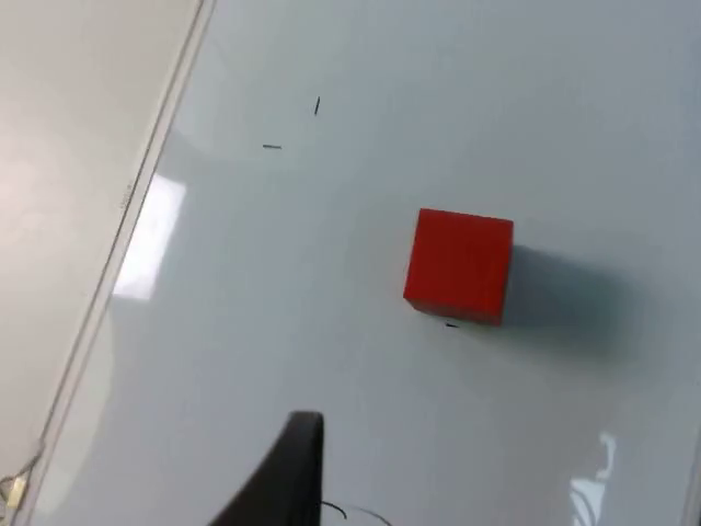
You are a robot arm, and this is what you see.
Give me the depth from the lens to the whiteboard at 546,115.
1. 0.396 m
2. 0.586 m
1
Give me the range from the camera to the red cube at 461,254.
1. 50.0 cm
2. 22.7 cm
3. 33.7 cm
3
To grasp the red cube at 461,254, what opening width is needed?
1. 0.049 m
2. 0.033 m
1
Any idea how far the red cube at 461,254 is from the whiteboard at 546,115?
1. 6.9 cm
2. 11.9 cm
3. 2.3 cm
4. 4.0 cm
2
